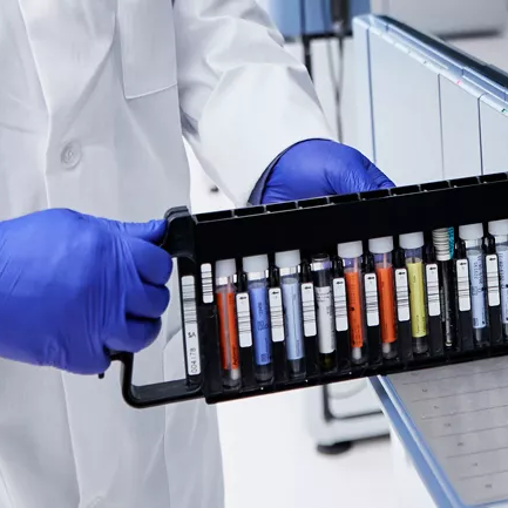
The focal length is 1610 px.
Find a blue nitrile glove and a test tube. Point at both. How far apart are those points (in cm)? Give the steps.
Blue nitrile glove: pixel (67, 290), depth ≈ 100.9 cm
Test tube: pixel (229, 316), depth ≈ 106.4 cm
Gap in the image plane ≈ 9.8 cm
Depth gap = 106.4 - 100.9 = 5.5 cm
Distance = √(gap in the image plane² + depth gap²) = √(9.8² + 5.5²) = 11.2 cm
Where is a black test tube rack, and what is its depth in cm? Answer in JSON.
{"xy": [366, 224], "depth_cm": 106.5}
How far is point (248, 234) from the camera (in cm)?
104.5
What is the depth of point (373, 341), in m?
1.104
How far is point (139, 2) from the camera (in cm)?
124.6
